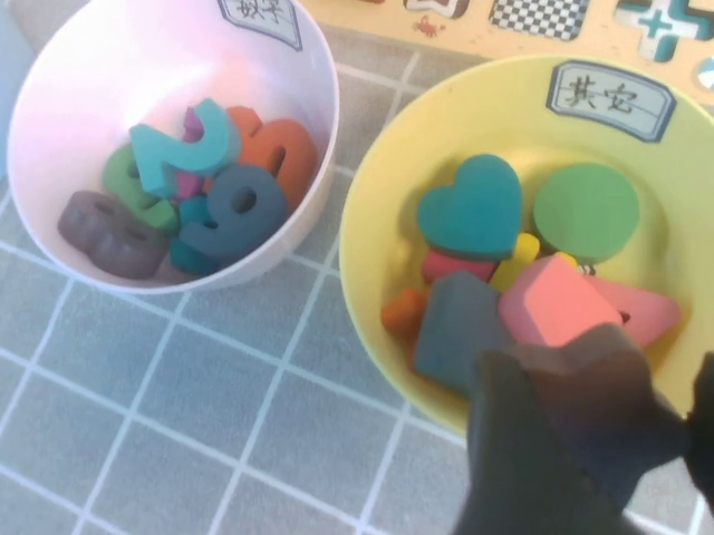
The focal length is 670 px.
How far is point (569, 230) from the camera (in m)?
0.226
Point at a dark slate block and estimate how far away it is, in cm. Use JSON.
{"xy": [452, 328], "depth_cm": 20.2}
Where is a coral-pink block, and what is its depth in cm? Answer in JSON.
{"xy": [552, 307], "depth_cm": 20.1}
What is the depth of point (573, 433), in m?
0.121
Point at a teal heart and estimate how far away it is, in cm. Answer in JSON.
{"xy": [474, 205], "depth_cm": 22.3}
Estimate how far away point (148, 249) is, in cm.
24.2
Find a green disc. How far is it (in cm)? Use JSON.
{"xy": [586, 211], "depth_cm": 22.7}
